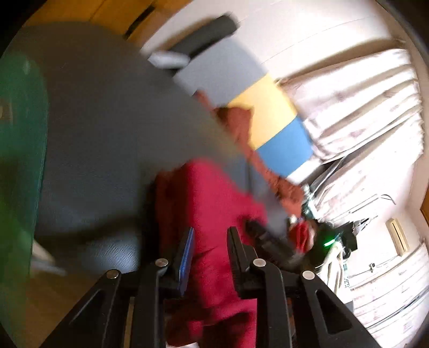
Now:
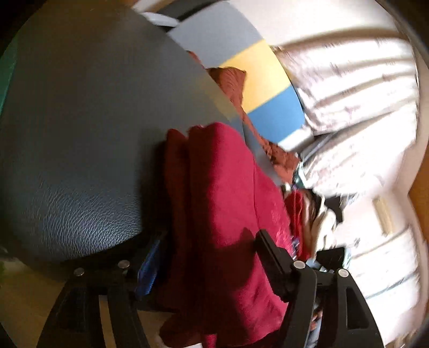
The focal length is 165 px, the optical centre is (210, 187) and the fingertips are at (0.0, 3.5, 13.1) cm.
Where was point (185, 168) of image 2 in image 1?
[173, 204]
